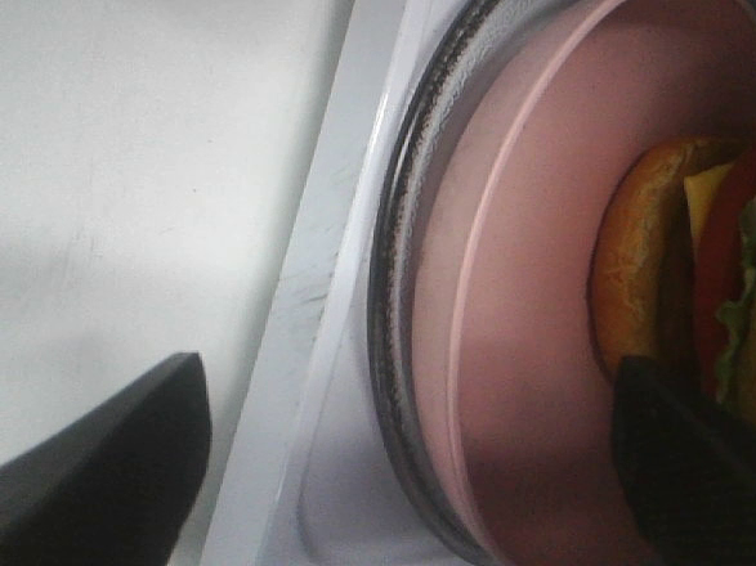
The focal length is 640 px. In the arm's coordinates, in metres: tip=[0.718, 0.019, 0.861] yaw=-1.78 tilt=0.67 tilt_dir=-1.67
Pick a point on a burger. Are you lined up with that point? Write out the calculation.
Burger: at (708, 275)
Going straight down, the gripper lands at: (191, 252)
Gap right in the image: about 0.118 m
Gap up in the image: about -0.004 m
Image right, in the arm's axes = (cos(yaw), sin(yaw)) = (cos(-1.78), sin(-1.78)) = (-0.208, -0.978)
Image up, in the arm's axes = (-sin(yaw), cos(yaw)) = (0.978, -0.208)
Move = gap right * image right + gap up * image up = 0.118 * (-0.208, -0.978) + (-0.004) * (0.978, -0.208) = (-0.028, -0.115) m
Target = tip + move = (0.718, 0.019) + (-0.028, -0.115) = (0.690, -0.096) m
Length of the move = sqrt((-0.028)^2 + (-0.115)^2) = 0.118 m
Lined up (within 0.02 m)? 0.118 >= 0.02, so no
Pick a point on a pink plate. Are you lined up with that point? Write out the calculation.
Pink plate: at (662, 57)
Going straight down, the gripper lands at: (191, 252)
Gap right in the image: about 0.152 m
Gap up in the image: about 0.059 m
Image right, in the arm's axes = (cos(yaw), sin(yaw)) = (cos(-1.78), sin(-1.78)) = (-0.208, -0.978)
Image up, in the arm's axes = (-sin(yaw), cos(yaw)) = (0.978, -0.208)
Move = gap right * image right + gap up * image up = 0.152 * (-0.208, -0.978) + 0.059 * (0.978, -0.208) = (0.026, -0.161) m
Target = tip + move = (0.718, 0.019) + (0.026, -0.161) = (0.744, -0.142) m
Length of the move = sqrt(0.026^2 + (-0.161)^2) = 0.163 m
Lined up (within 0.02 m)? 0.163 >= 0.02, so no
